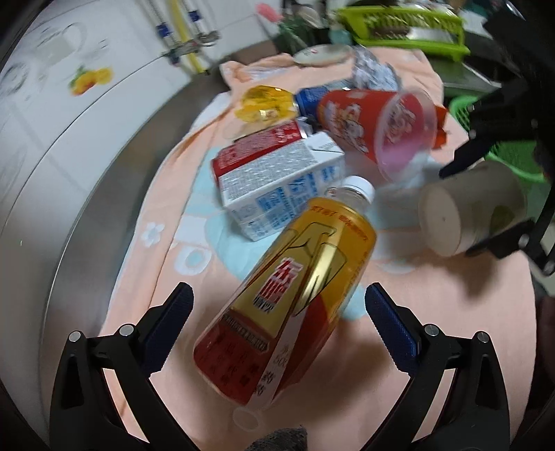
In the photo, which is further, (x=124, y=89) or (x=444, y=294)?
(x=124, y=89)

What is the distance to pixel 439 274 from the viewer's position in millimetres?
138

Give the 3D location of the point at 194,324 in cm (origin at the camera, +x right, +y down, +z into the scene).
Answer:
(-8.6, 10.1, 18.8)

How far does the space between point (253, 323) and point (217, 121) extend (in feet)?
1.413

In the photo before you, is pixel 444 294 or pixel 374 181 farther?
pixel 374 181

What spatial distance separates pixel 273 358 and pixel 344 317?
7.6 cm

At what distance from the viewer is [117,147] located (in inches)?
10.70

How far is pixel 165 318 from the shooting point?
3.05 inches

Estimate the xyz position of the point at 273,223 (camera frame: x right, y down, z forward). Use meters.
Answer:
(-0.006, -0.001, 0.204)

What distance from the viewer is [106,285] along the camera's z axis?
0.228 metres

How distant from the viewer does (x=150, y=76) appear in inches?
12.33

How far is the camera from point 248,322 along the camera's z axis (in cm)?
11.0

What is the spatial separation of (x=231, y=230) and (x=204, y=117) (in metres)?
0.303

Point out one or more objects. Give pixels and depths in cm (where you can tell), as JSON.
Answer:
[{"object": "green basket", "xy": [503, 156]}, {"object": "red can", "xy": [257, 146], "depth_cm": 20.7}, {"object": "peach cloth", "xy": [434, 312], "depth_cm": 12.4}, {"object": "red clear plastic cup", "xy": [375, 121]}, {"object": "yellow wrapper", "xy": [264, 104], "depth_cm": 30.0}]

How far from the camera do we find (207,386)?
0.147 meters

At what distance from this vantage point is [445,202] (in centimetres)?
10.9

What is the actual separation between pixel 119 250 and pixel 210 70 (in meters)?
0.526

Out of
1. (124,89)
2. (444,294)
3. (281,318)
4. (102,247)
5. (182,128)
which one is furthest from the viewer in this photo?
(182,128)
